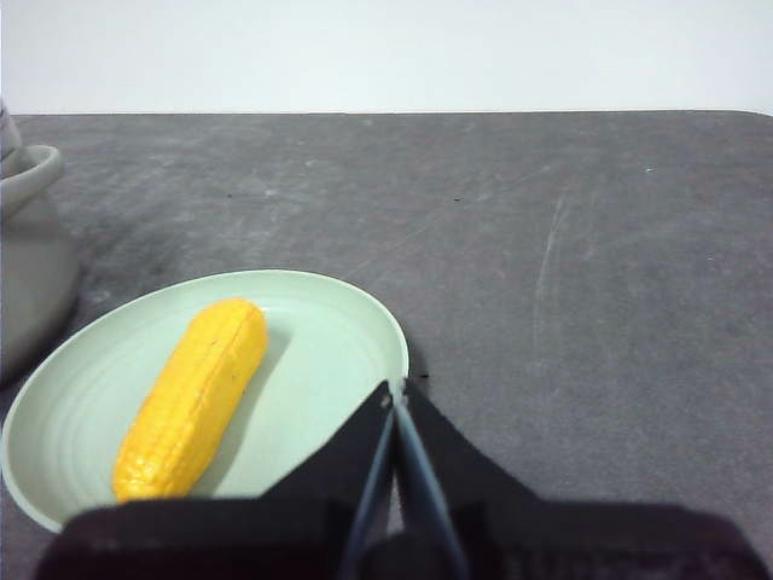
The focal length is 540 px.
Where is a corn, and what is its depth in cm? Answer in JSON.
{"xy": [199, 393], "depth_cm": 25.7}
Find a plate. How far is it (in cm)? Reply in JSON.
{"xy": [349, 349], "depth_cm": 32.8}
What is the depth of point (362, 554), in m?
0.082
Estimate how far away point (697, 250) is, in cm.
41.6
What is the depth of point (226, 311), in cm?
30.8
